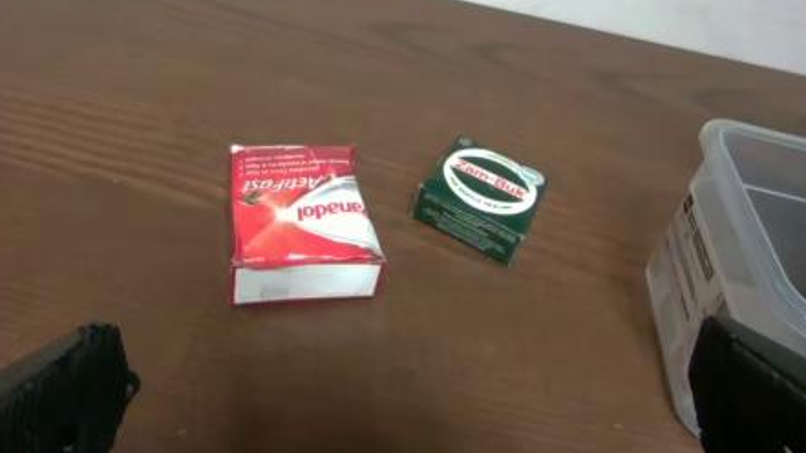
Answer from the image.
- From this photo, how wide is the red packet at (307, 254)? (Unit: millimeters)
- 63mm
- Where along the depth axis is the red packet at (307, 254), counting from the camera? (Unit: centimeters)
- The red packet at (307, 254) sits about 26.7cm away.
